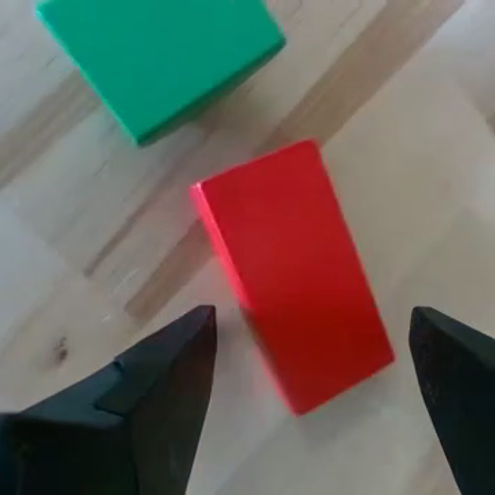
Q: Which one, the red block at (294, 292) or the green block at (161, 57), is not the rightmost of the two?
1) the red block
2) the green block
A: 2
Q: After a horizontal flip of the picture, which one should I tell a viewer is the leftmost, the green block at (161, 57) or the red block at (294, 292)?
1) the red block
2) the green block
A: 1
